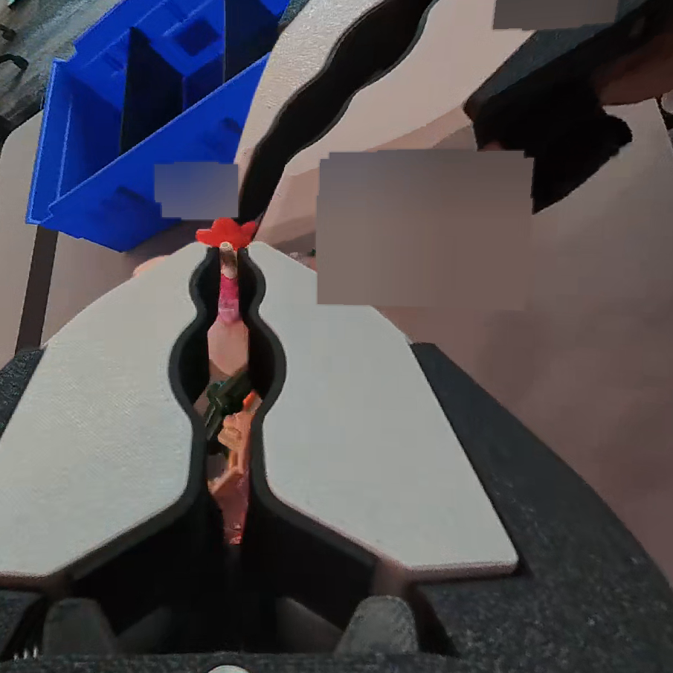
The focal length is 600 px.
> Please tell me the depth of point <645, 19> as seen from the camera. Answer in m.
0.129 meters from the camera.
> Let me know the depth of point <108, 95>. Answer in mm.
608 millimeters, roughly.
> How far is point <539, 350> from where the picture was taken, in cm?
Looks like 34.9 centimeters.
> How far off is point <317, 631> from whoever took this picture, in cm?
Maybe 29.4 centimeters.
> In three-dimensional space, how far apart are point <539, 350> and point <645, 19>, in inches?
Roughly 9.2 inches in a straight line.
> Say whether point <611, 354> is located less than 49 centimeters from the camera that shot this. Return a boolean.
True
